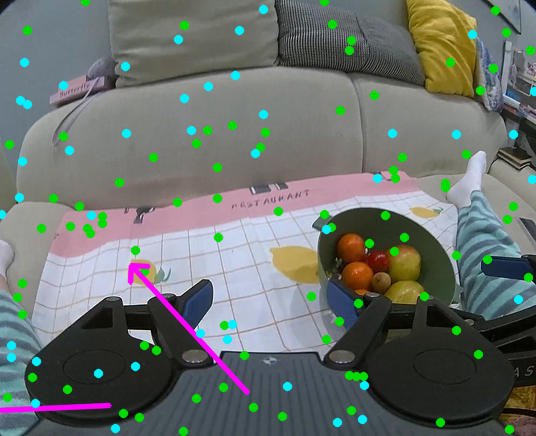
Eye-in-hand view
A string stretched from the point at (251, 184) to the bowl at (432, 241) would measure 392 millimetres.
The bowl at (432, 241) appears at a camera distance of 308 millimetres.
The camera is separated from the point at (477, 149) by 688 millimetres.
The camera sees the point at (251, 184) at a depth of 560 millimetres.
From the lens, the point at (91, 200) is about 483 millimetres away.
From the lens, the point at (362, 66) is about 551 millimetres away.
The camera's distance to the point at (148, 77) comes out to 461 millimetres.
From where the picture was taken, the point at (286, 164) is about 565 millimetres away.
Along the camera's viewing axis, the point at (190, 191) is 532 millimetres out.
